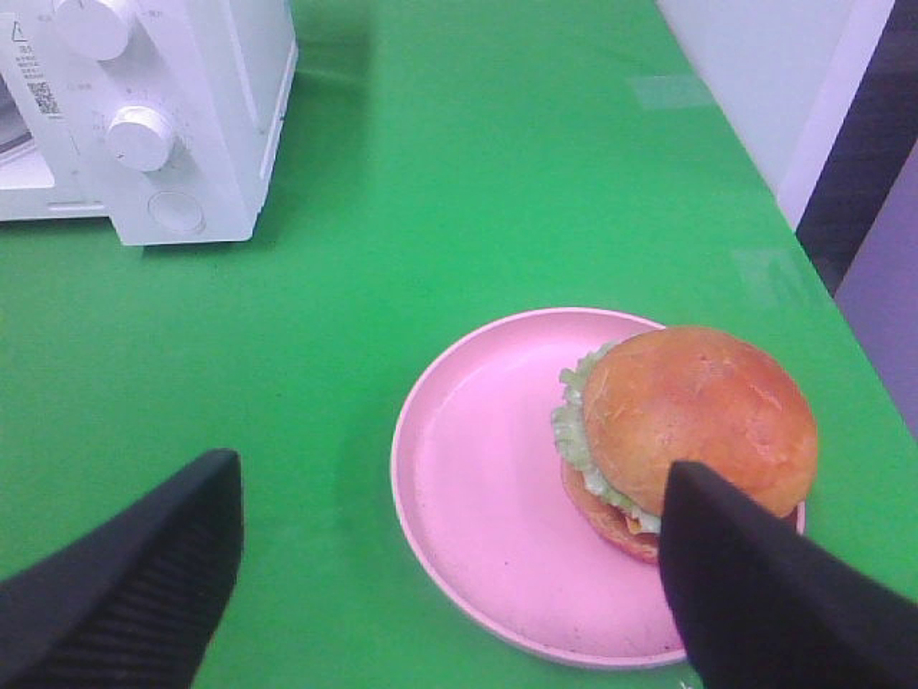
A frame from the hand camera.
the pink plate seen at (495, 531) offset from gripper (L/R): 0.9 inches to the right
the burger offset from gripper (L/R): 3.7 inches to the right
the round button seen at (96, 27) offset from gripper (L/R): 7.3 inches to the left
